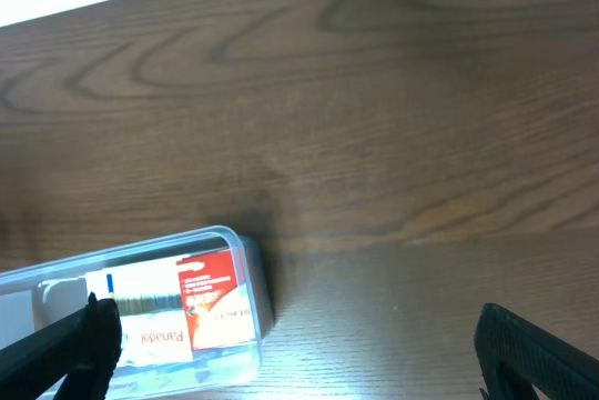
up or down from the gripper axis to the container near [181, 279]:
down
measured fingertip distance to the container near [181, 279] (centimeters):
27.8
